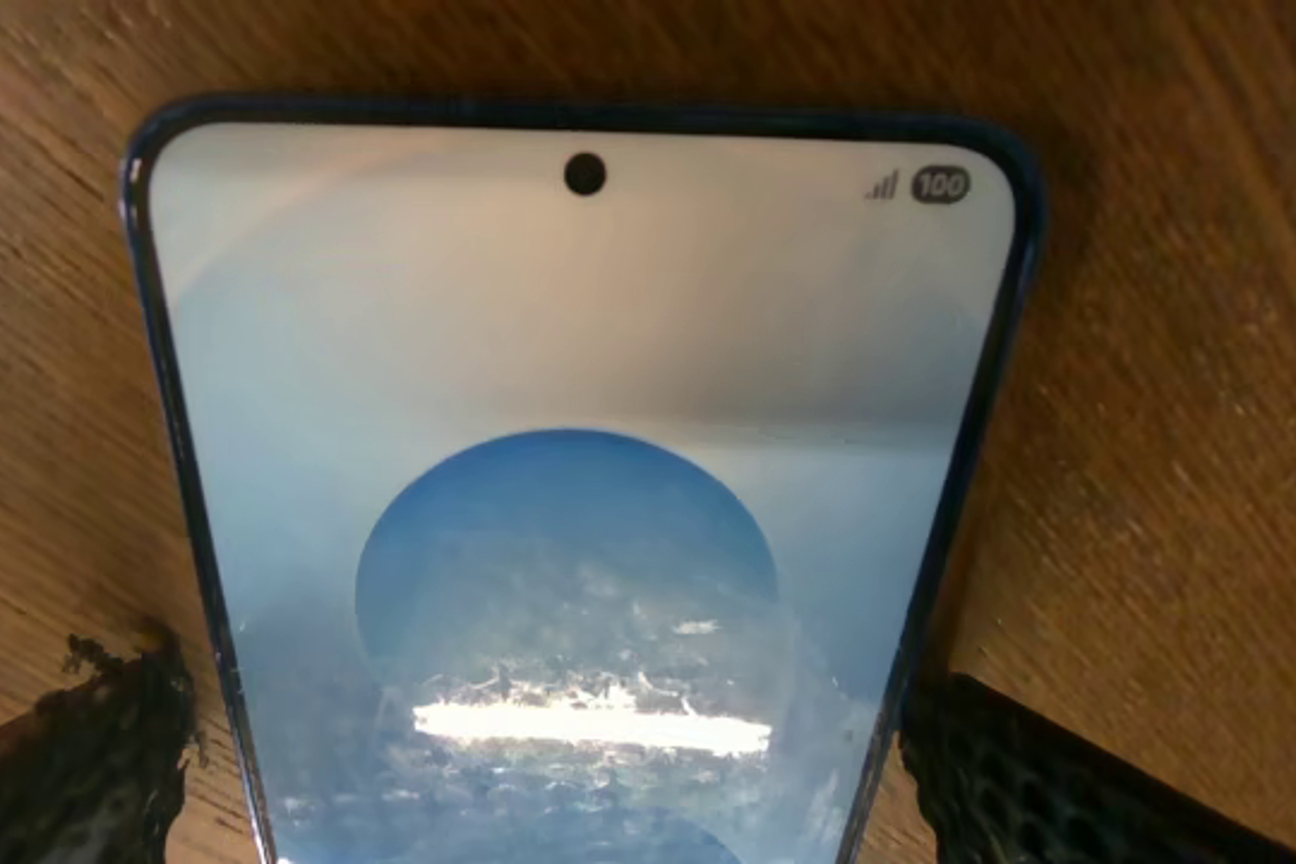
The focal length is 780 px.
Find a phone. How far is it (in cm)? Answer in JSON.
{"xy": [582, 346], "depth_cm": 7.4}
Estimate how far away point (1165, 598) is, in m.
0.095
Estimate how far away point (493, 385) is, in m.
0.076
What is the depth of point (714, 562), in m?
0.084
